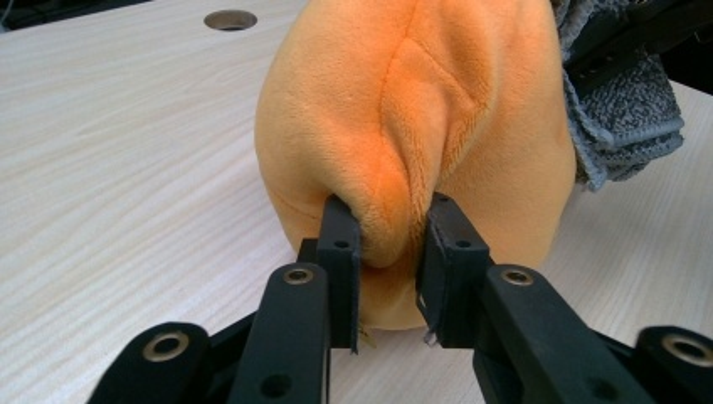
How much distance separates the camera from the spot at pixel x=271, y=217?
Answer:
19.8 cm
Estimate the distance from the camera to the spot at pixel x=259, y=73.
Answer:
29.7 cm
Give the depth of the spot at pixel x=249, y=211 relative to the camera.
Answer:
20.0 cm
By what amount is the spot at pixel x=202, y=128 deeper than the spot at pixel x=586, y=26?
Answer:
10.5 cm
